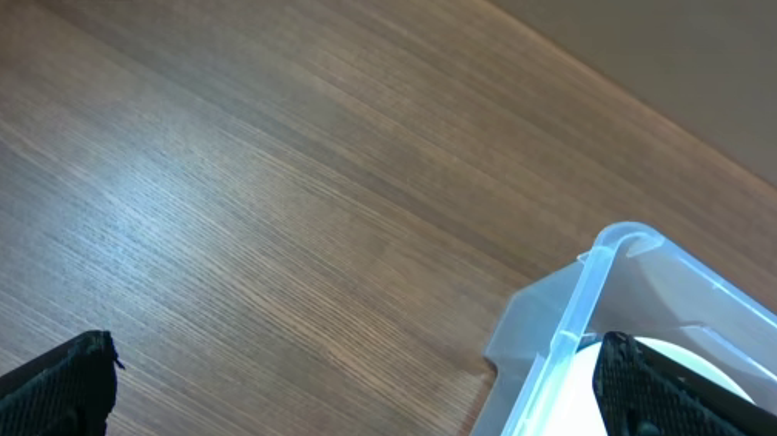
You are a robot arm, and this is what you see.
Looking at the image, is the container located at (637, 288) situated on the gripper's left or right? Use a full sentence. The container lies to the gripper's right.
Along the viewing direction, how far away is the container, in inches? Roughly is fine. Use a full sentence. Along the camera's viewing axis, the container is 13 inches out.
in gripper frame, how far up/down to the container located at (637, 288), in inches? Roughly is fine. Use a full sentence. The up/down offset of the container located at (637, 288) from the tool axis, in the gripper frame, is 5 inches down.
